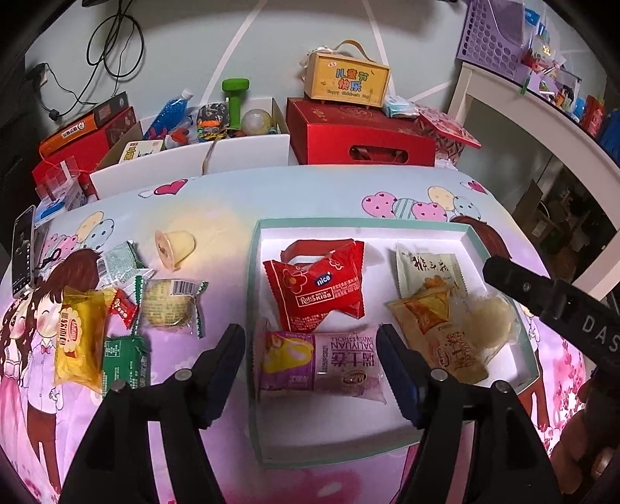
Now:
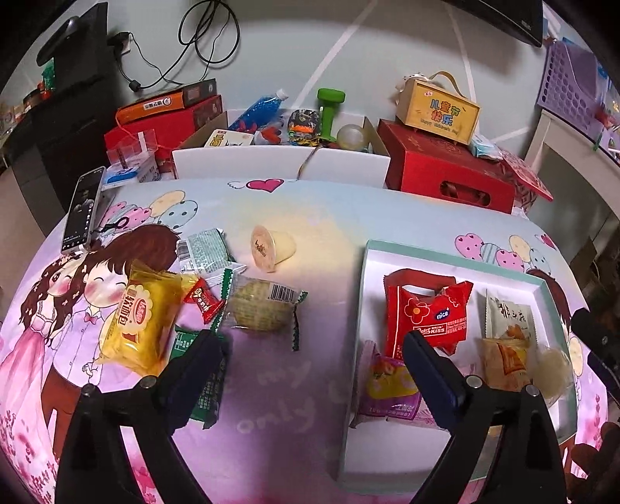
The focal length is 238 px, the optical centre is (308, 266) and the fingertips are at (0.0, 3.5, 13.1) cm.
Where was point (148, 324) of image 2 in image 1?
[81, 340]
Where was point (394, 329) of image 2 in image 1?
[281, 302]
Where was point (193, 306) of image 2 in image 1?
[117, 316]
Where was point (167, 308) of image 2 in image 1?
[96, 323]
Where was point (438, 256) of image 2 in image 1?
[339, 221]
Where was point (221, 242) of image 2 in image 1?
[130, 252]
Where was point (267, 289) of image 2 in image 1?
[169, 287]
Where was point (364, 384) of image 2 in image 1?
[260, 360]
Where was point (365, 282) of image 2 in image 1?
[259, 261]
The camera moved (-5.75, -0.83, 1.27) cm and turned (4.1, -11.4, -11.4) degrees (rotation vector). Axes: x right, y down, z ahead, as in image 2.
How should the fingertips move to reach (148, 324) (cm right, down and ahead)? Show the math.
Same point in image 1: (81, 340)
Lens distortion: too large to triangulate
Depth by eye ≈ 15.3 cm
Right of the camera ≈ -12.7 cm
Down from the camera ≈ 4.6 cm
From the fingertips = (right, down, depth) - fingertips = (-12.7, 4.6, 15.3) - (0.0, 3.5, 13.1) = (-12.7, 1.1, 2.2) cm
Between the fingers? no
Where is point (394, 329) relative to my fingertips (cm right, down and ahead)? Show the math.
Same point in image 1: (281, 302)
Lens distortion: too large to triangulate
Depth by eye ≈ 17.3 cm
Right of the camera ≈ 6.7 cm
Down from the camera ≈ 4.9 cm
From the fingertips = (right, down, depth) - fingertips = (6.7, 4.9, 17.3) - (0.0, 3.5, 13.1) = (6.7, 1.4, 4.2) cm
Between the fingers? no
